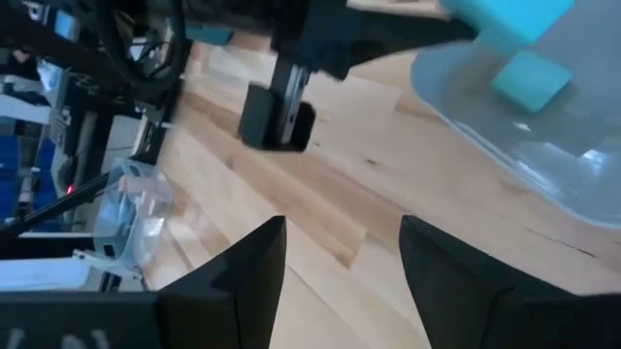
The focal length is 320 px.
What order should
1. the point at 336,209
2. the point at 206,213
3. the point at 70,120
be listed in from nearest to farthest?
the point at 336,209, the point at 206,213, the point at 70,120

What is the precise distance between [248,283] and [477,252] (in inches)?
2.17

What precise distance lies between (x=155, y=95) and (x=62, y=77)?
0.52 m

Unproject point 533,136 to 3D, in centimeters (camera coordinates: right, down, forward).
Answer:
(14.7, -2.7, 21.0)

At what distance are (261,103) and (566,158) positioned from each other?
7.47 inches

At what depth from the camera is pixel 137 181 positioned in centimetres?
60.3

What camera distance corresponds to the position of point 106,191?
0.67 meters

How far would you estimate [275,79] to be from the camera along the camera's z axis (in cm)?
17.6

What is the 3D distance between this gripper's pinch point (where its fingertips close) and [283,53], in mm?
103

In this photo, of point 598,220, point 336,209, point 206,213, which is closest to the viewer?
point 598,220

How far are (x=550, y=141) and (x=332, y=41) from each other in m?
0.16

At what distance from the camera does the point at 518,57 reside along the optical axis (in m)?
0.21

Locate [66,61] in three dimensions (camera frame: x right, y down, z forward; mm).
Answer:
(-362, -169, 457)

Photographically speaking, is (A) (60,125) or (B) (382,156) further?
(A) (60,125)

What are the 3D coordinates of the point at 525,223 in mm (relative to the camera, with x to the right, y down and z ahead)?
(140, 31, 208)

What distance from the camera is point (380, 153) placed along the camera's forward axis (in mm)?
295

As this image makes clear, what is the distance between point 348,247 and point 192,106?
1.502 feet

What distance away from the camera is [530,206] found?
20.7 cm

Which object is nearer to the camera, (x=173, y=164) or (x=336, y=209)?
(x=336, y=209)

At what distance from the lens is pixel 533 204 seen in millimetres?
207

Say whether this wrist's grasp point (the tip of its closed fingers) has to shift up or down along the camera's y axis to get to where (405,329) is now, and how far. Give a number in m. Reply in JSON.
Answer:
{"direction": "down", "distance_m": 0.105}

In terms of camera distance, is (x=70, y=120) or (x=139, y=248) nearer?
(x=139, y=248)

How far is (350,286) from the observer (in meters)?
0.30

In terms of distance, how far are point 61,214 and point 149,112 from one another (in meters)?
0.27

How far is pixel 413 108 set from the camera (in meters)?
0.28

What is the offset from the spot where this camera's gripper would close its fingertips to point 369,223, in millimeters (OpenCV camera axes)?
(41, 24, 183)

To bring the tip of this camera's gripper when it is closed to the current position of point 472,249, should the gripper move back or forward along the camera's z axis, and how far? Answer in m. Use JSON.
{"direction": "back", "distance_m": 0.030}
